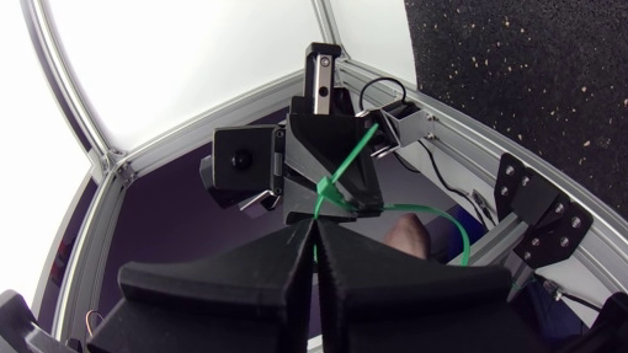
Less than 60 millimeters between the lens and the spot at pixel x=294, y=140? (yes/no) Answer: No
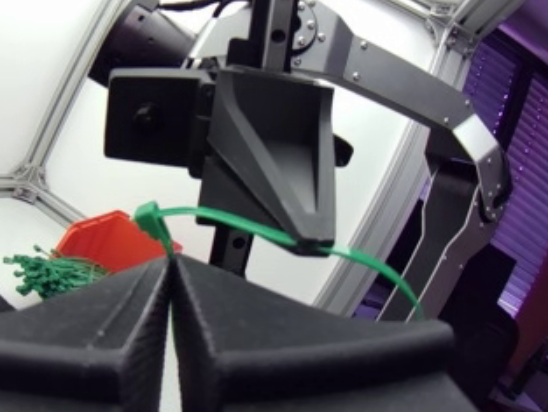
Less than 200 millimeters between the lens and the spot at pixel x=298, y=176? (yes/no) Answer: Yes
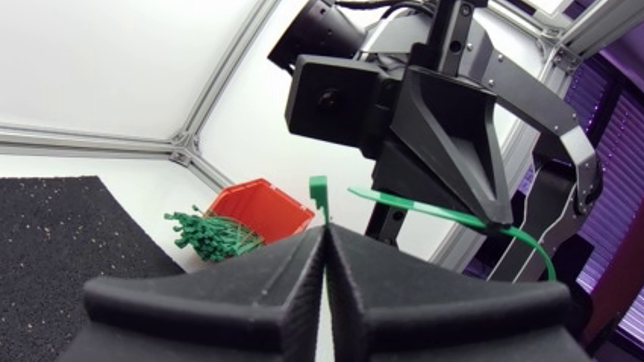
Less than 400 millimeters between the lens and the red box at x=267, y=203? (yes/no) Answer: No
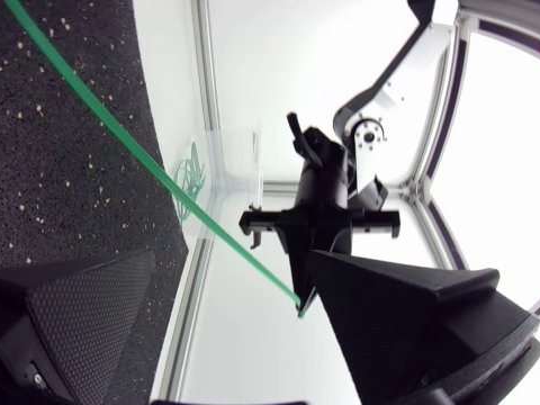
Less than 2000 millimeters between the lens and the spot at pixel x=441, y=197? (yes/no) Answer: Yes
